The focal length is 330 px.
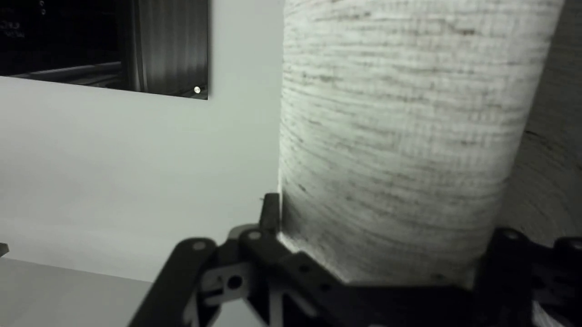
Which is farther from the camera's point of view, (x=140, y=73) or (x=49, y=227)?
(x=49, y=227)

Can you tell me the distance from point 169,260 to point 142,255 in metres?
1.776

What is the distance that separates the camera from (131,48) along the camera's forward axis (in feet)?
4.464

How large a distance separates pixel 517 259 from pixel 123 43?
5.112 feet

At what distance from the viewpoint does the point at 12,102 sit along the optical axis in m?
1.530

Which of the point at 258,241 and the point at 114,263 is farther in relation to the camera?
the point at 114,263

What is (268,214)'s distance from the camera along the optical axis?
13.7 cm

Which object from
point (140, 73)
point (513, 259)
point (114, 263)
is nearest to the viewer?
point (513, 259)

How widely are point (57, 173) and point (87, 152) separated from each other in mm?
219

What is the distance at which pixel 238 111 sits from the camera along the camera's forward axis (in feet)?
4.526

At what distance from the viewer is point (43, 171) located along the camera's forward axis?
5.332 feet

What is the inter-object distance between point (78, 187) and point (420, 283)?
186.3 centimetres

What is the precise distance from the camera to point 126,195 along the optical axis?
62.50 inches

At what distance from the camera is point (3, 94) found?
1.523 metres

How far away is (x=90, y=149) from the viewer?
5.055 feet

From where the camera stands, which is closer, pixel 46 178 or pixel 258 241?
pixel 258 241

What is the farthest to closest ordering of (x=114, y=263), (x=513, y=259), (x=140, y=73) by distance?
(x=114, y=263), (x=140, y=73), (x=513, y=259)

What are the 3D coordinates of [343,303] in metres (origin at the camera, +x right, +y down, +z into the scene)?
(0.012, 0.032, 0.078)

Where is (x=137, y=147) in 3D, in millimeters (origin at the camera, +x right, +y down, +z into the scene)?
(-698, -77, 1498)

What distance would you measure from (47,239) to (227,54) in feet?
4.575

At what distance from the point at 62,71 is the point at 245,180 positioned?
92.0 cm

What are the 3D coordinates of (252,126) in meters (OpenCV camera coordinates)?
(-0.168, -0.161, 1.391)

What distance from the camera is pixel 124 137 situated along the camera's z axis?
149.1cm
